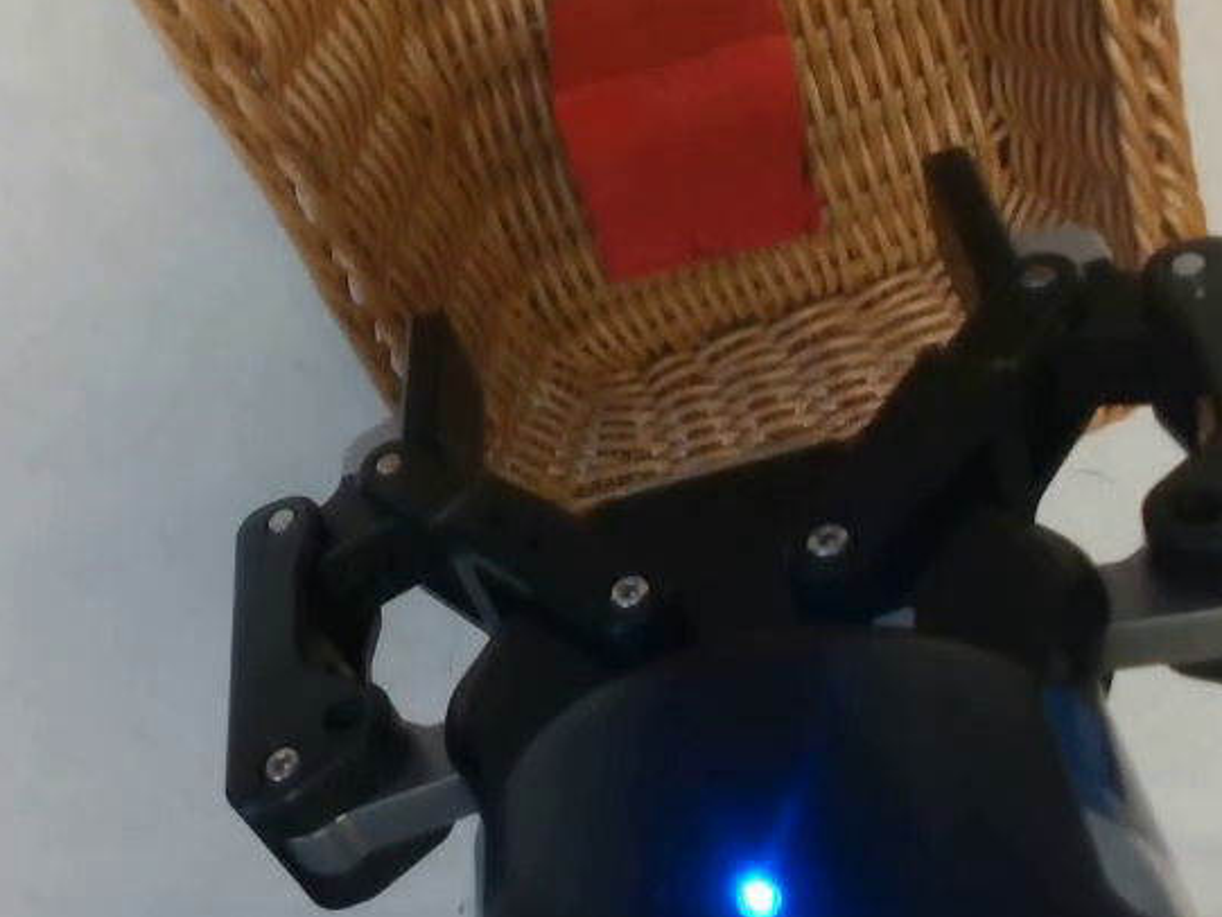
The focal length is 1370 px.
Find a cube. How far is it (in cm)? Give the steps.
Location: (681, 118)
Edges: (560, 146), (801, 77)
Span in the image = √((801 - 560)² + (146 - 77)²) = 251 px
True span ≈ 5.0 cm
Depth = focal length · true span / span in the image = 1370 · 5.0 / 251 = 27.3 cm
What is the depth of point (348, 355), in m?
0.41
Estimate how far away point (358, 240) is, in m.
0.32
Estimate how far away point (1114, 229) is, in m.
0.32
